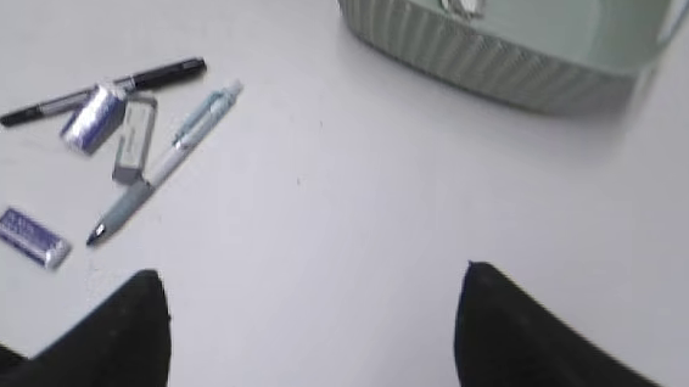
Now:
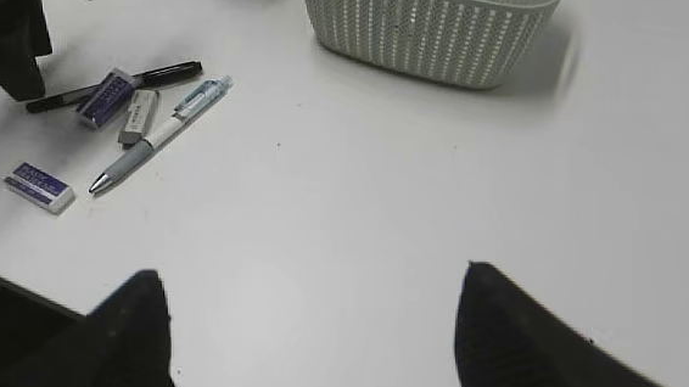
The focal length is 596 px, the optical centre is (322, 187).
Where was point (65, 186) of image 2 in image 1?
[58, 240]
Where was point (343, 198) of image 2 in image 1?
[368, 264]
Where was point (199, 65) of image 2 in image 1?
[202, 62]
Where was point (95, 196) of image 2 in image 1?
[93, 248]
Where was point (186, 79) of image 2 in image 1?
[188, 78]
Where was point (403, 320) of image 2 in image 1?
out of view
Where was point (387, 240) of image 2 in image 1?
[413, 322]
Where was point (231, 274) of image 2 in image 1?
[246, 359]
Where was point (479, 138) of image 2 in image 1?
[528, 183]
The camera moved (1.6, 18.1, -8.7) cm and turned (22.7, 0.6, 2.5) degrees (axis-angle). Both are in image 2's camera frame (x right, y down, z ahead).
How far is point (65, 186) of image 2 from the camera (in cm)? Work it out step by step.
Match in image 1: (58, 240)
Lens distortion: small
Corrected for the turn = (58, 240) rotated by (-22.7, -0.6, -2.5) degrees = (24, 516)
Shift in y = 516 - 186 = 330 px
Pixels from centre = 516 - 187 = 329 px
Depth = (focal length × move down - pixels from centre × move ahead) / shift = (596 × 18.1 - 329 × (-8.7)) / 330 = (10787.6 - (-2862.3)) / 330 = 13649.9 / 330 = 41.4 cm
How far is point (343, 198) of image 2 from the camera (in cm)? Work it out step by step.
Match in image 1: (368, 264)
Lens distortion: small
Corrected for the turn = (368, 264) rotated by (-22.7, -0.6, -2.5) degrees = (377, 529)
Shift in y = 529 - 198 = 331 px
Pixels from centre = 529 - 187 = 342 px
Depth = (focal length × move down - pixels from centre × move ahead) / shift = (596 × 18.1 - 342 × (-8.7)) / 331 = (10787.6 - (-2975.4)) / 331 = 13763 / 331 = 41.6 cm
